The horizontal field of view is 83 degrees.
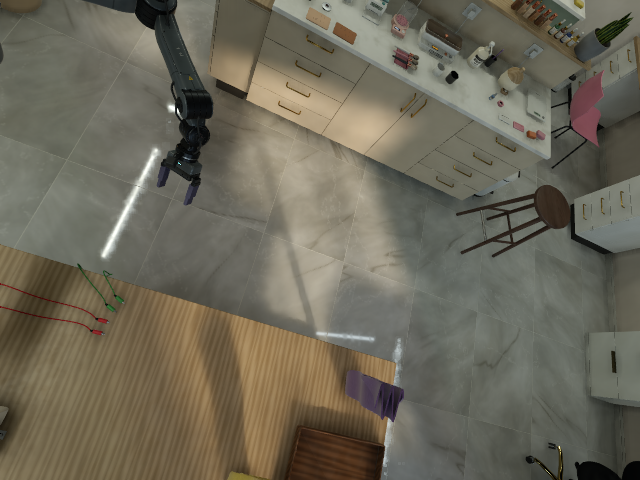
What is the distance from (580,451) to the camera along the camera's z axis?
295.0cm

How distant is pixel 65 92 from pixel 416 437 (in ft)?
10.514

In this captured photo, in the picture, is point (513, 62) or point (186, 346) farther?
point (513, 62)

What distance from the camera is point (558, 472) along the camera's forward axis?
2697mm

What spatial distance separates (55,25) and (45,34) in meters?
0.096

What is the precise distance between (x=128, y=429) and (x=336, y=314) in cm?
150.1

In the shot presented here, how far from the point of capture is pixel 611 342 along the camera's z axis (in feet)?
10.204

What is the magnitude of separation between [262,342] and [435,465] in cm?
184.1

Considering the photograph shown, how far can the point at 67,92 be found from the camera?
7.337ft

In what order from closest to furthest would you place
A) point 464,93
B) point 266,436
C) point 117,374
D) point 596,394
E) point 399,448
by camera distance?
point 117,374, point 266,436, point 464,93, point 399,448, point 596,394

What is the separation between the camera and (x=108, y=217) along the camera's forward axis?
83.90 inches

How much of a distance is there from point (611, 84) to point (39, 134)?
5.094m

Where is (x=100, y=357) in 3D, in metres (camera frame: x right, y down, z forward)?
(-0.750, 0.401, 1.225)

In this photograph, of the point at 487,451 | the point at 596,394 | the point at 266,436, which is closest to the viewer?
the point at 266,436

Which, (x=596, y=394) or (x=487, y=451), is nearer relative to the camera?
(x=487, y=451)

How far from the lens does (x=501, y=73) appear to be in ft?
7.899

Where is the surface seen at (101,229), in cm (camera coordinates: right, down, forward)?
(-127.9, -6.1, 210.0)

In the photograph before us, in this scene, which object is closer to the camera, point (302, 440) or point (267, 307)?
point (302, 440)

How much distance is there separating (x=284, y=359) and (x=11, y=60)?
243.6 centimetres

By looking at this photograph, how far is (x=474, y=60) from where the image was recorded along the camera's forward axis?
2254 mm

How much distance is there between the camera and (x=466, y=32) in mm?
2346

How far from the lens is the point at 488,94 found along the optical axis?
90.37 inches

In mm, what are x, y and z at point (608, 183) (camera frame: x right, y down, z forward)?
(3230, -633, 4017)
